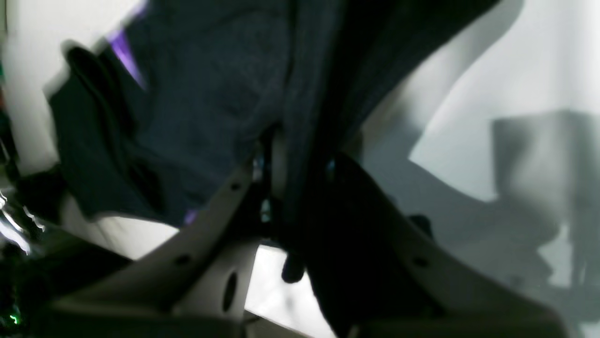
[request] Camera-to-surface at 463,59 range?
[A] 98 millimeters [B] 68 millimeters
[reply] A
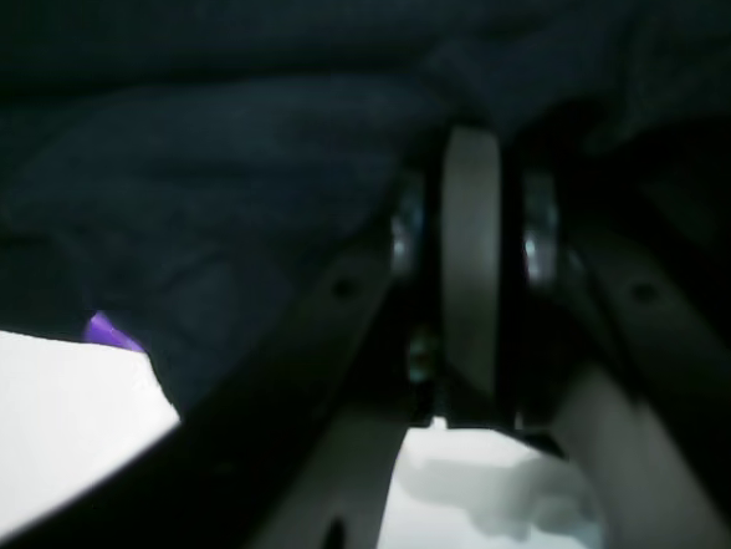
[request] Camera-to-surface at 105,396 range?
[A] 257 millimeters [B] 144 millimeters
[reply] A
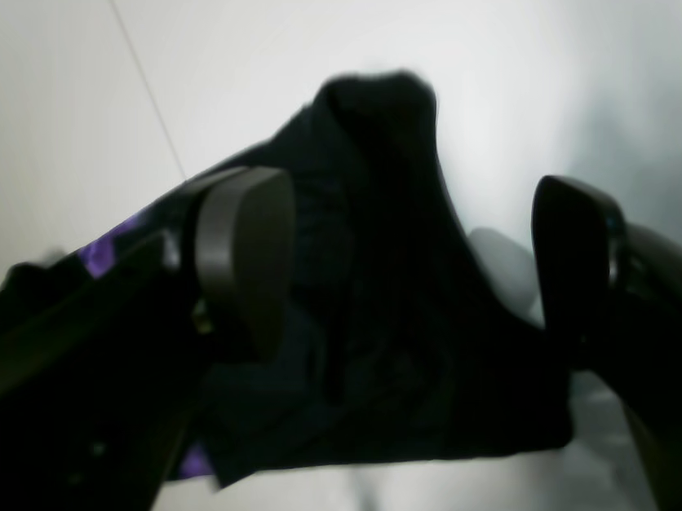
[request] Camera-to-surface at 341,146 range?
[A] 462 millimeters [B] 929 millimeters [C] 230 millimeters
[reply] C
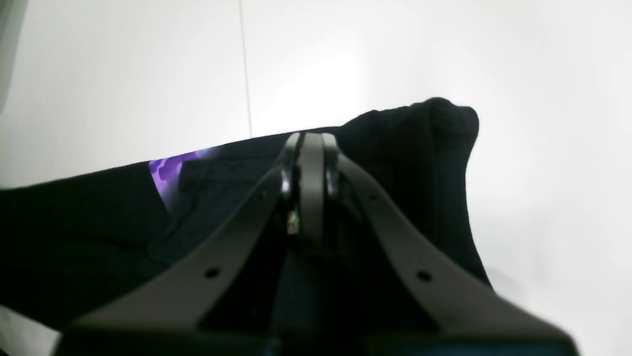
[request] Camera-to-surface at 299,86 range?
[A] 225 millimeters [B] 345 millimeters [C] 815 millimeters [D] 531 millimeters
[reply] A
